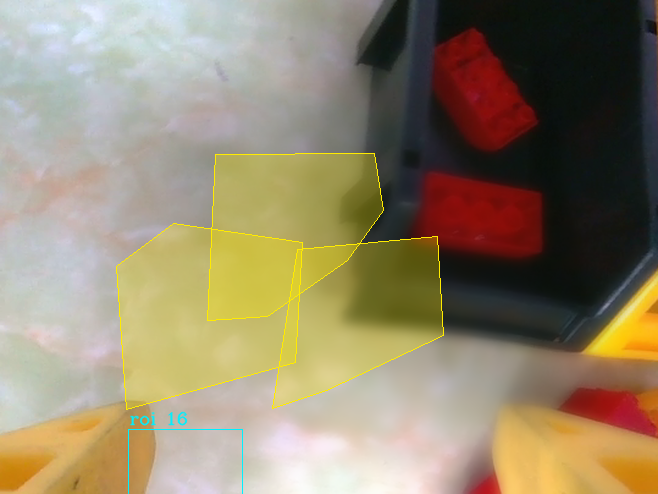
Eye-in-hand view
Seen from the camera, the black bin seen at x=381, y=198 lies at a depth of one hundred ninety millimetres.
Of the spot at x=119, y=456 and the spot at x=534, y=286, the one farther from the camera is the spot at x=534, y=286.
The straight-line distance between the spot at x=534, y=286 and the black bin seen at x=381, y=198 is one hundred sixteen millimetres.
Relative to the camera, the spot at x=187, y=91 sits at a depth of two hundred thirty-five millimetres.
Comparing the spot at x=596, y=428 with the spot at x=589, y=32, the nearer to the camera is the spot at x=596, y=428.
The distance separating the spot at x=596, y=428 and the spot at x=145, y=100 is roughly two hundred twenty-three millimetres.
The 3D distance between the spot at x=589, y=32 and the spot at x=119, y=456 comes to two hundred eighty millimetres.
